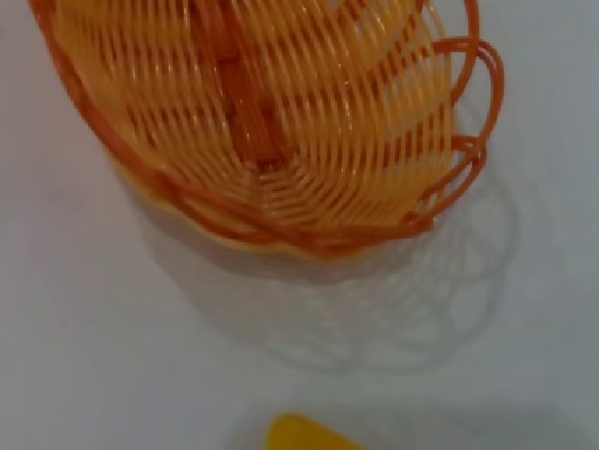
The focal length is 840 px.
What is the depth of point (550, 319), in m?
0.254
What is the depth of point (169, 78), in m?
0.267
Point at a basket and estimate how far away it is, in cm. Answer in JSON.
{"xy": [271, 104], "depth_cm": 27.0}
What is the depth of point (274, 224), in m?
0.205
